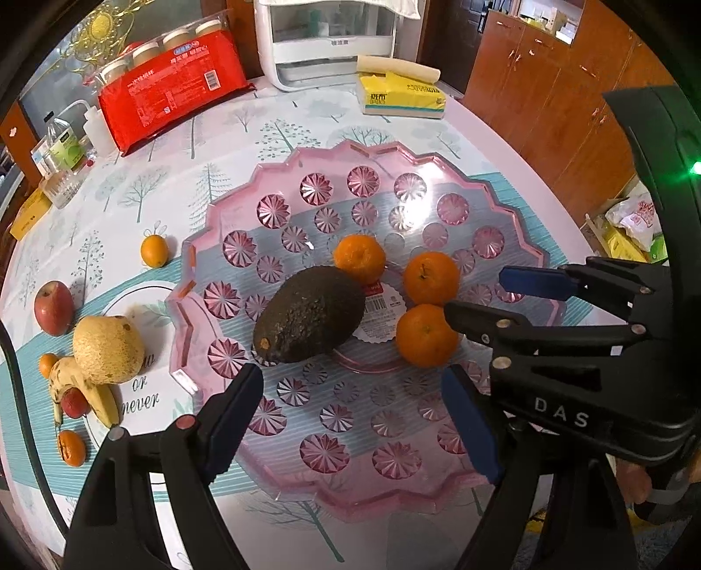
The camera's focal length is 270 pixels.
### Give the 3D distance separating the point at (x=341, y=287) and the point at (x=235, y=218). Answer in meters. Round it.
approximately 0.10 meters

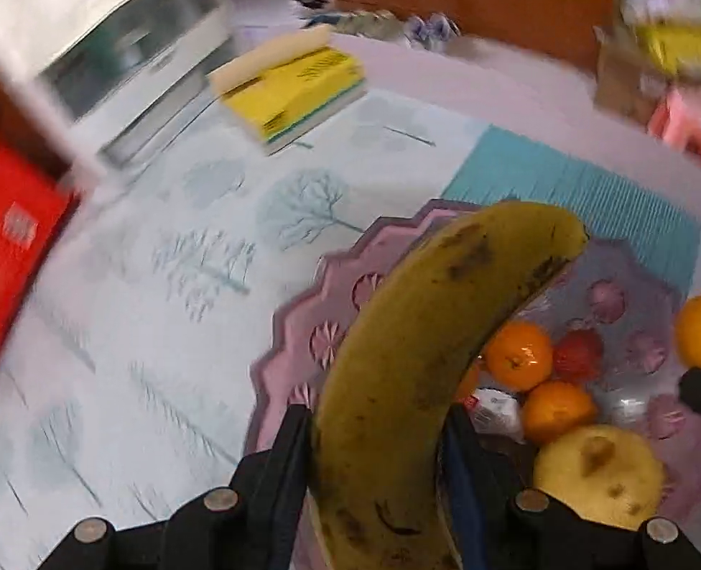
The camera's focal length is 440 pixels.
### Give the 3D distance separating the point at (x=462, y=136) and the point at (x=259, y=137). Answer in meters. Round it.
approximately 0.20 meters

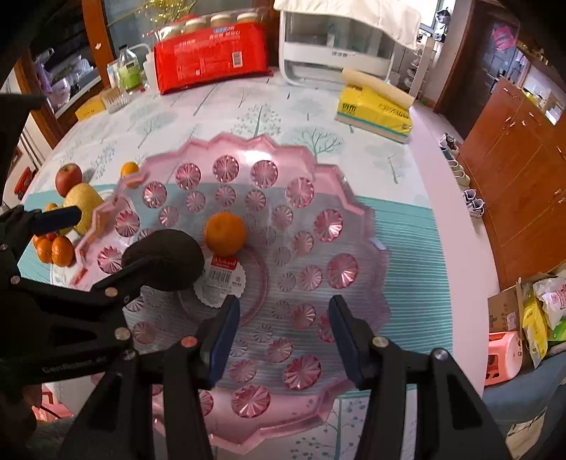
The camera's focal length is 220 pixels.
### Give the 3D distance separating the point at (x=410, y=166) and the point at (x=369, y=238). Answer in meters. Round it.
approximately 0.23 meters

